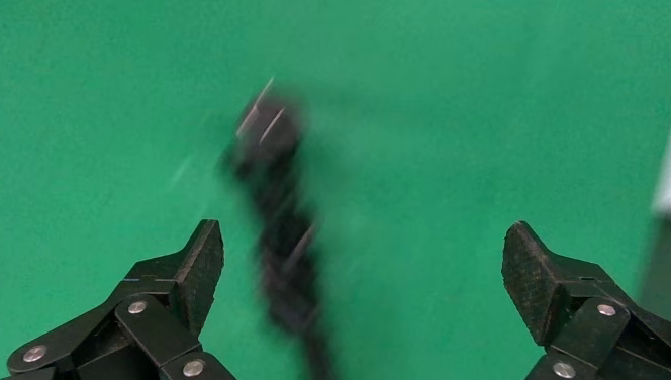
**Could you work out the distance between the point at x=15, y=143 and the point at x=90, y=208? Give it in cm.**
~6.3 cm

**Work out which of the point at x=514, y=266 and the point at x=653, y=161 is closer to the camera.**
the point at x=514, y=266

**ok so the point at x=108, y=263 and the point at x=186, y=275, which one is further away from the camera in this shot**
the point at x=108, y=263

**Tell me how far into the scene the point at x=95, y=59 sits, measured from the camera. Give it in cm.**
~27.7 cm

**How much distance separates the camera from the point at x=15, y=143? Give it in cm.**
~27.6 cm

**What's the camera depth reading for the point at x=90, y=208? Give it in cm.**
~27.5 cm

